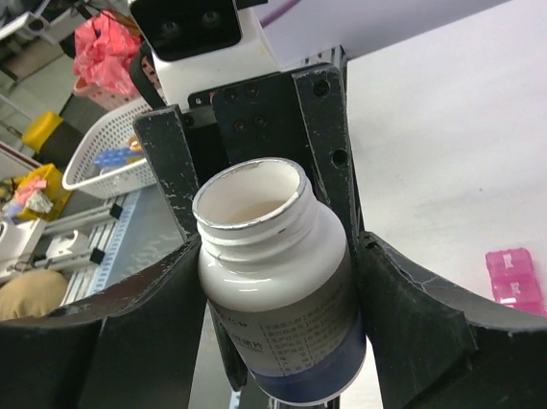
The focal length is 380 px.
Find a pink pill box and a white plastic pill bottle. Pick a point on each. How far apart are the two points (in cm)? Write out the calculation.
Pink pill box: at (516, 289), depth ≈ 34.8 cm
White plastic pill bottle: at (275, 265), depth ≈ 10.3 cm
Gap across the image ≈ 22.7 cm
Depth gap = 34.8 - 10.3 = 24.5 cm
Straight-line distance = sqrt(gap across the image^2 + depth gap^2) = sqrt(22.7^2 + 24.5^2) = 33.4 cm
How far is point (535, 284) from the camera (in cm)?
34.3
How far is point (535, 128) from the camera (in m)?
0.450
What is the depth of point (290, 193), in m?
0.114
